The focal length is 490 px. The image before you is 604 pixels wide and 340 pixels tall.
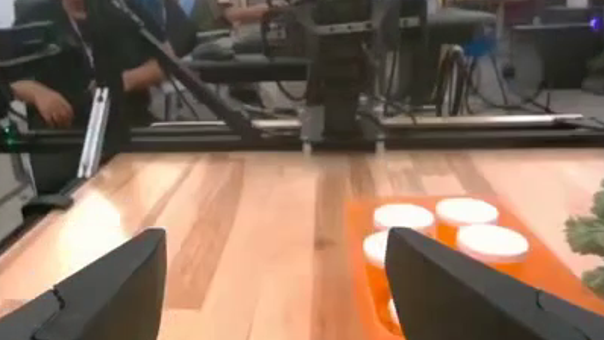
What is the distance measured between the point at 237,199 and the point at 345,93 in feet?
0.833

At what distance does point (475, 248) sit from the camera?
35.5 cm

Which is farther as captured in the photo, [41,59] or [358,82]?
[41,59]

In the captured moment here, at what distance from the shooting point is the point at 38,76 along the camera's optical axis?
0.832 meters

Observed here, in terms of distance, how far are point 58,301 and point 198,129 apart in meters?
0.767

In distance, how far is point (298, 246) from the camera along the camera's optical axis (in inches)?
19.58

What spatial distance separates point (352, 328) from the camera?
1.254 ft

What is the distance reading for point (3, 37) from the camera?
750 millimetres

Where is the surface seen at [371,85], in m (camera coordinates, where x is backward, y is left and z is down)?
(-0.740, -0.098, -0.123)

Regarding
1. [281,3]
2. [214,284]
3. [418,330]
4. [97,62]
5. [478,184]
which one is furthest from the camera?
[97,62]

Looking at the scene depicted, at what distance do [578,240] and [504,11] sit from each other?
13.736 ft

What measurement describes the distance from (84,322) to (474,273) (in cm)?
6.1

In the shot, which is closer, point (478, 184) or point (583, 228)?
point (583, 228)

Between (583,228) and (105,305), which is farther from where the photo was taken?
(583,228)

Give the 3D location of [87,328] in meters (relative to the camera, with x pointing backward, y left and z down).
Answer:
(-0.061, 0.028, 0.021)

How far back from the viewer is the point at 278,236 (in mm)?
517

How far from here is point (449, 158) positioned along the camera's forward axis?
735mm

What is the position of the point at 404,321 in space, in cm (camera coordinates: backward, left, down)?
(-10.1, -2.0, 3.0)

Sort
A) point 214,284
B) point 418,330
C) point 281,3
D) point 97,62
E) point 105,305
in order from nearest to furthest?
point 105,305
point 418,330
point 214,284
point 281,3
point 97,62

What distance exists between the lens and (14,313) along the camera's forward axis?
6.3 cm

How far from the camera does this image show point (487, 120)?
0.851 meters

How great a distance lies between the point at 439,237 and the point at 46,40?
30.09 inches

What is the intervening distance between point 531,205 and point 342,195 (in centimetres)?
20.6
